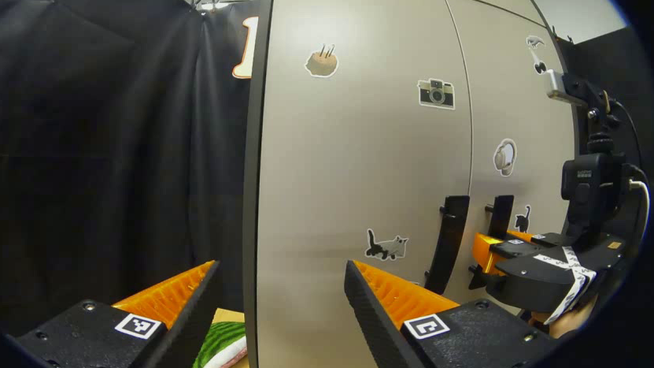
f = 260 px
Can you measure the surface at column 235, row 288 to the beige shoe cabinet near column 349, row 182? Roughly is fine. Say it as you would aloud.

Eight hundred thirty-three millimetres

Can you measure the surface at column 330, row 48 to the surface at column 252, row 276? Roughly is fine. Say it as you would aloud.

Three hundred twenty-two millimetres

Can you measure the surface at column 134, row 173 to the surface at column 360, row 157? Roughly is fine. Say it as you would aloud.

Six hundred thirty-two millimetres

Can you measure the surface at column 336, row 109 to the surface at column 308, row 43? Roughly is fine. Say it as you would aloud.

Ninety-seven millimetres

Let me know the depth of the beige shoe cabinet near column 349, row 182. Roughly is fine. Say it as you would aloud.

Two hundred seventy-one millimetres

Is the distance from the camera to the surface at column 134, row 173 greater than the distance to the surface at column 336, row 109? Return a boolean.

True

